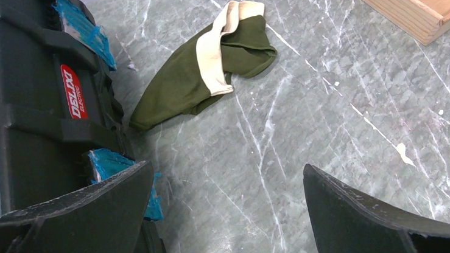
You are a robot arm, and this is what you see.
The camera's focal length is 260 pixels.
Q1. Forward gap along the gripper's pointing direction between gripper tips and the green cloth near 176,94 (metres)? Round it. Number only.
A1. 0.21

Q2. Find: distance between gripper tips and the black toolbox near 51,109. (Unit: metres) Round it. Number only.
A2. 0.19

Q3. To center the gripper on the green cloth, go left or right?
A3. left

